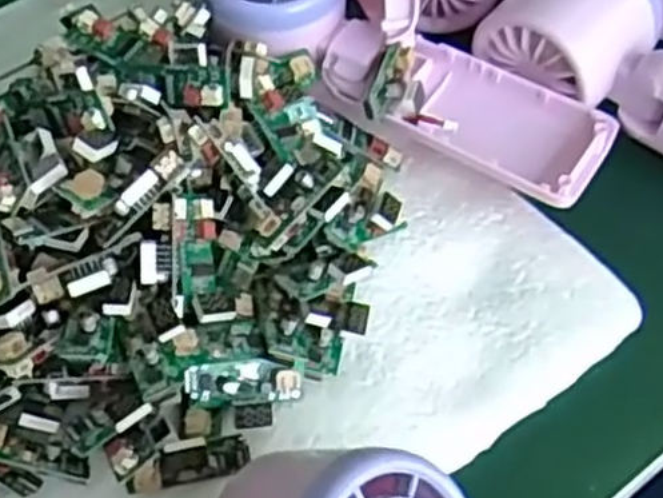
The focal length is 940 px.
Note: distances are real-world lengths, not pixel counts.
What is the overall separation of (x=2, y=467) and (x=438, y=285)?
0.16 meters

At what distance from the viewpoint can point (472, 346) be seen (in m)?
0.32

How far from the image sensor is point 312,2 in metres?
0.35

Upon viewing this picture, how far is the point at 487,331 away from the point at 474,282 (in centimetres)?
2.0

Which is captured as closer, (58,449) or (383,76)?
(58,449)

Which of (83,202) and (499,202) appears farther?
(499,202)

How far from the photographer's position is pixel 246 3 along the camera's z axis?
35.0 centimetres

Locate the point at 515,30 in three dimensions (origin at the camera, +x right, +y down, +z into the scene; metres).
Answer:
(0.070, -0.084, 0.362)

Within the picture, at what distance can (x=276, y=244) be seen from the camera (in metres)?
0.32

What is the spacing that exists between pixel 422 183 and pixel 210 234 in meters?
0.10

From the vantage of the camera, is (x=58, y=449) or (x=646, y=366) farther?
(x=646, y=366)

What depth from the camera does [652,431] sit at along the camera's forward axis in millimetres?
316

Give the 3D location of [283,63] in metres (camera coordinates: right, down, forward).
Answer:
(-0.018, -0.070, 0.351)

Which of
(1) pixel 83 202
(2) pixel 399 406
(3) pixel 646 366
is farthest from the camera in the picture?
(3) pixel 646 366

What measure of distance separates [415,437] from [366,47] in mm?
151

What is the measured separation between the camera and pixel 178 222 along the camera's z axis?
11.49 inches

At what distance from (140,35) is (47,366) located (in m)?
0.12

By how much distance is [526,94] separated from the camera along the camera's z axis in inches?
13.97

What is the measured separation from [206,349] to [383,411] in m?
0.06

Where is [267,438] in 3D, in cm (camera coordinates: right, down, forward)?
(-2.1, 6.1, 30.2)

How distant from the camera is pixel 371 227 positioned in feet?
1.11

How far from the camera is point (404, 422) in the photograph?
12.07 inches

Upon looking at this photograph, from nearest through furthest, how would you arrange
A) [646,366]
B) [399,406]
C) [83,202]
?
1. [83,202]
2. [399,406]
3. [646,366]
